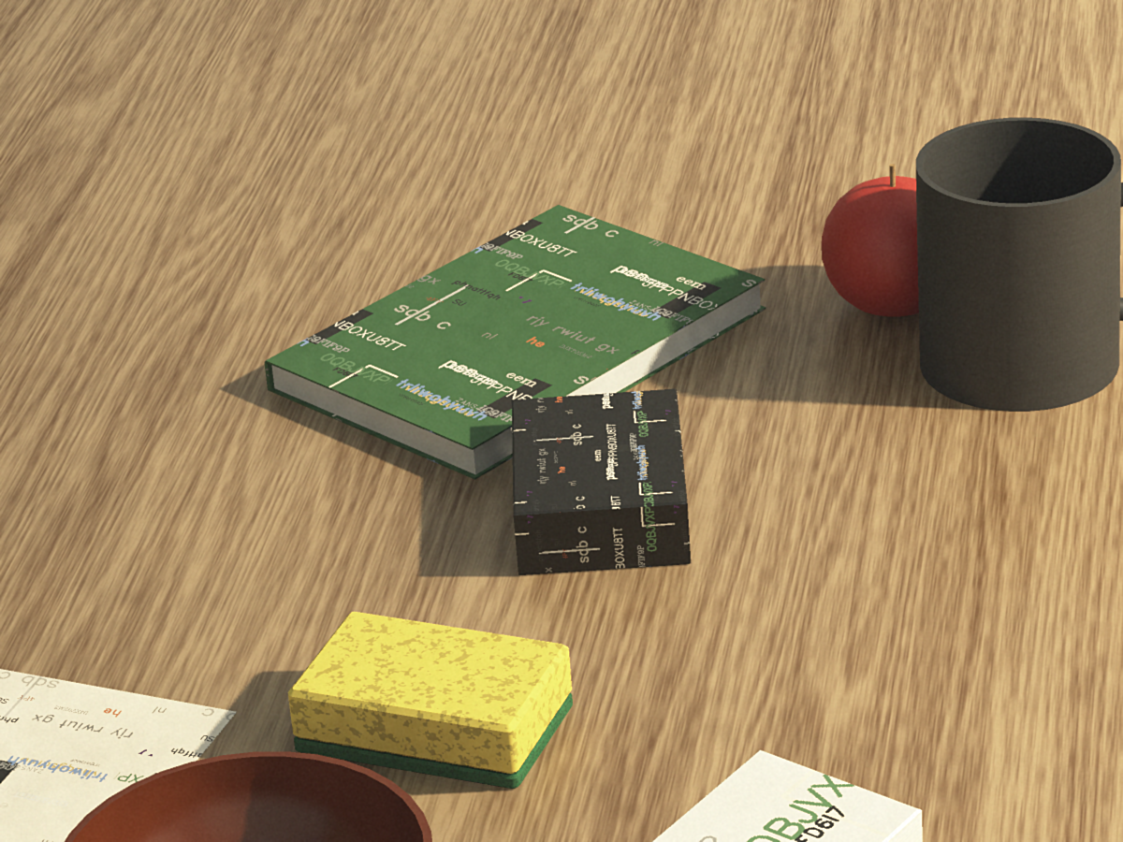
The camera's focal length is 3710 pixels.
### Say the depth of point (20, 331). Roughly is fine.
6 feet

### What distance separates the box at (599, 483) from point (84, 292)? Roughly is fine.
1 foot

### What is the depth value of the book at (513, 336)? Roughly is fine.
5 feet

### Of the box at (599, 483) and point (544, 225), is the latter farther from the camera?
Yes

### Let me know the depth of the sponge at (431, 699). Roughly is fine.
4 feet

